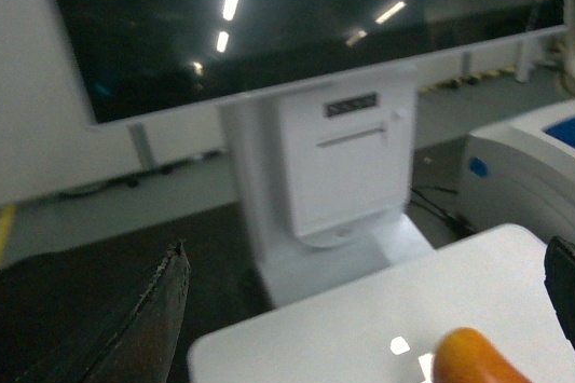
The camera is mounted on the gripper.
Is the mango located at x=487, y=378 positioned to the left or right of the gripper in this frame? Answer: right
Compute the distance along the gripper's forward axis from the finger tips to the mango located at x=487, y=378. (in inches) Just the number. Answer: 3.6
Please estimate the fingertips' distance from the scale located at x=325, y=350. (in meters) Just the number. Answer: 0.289
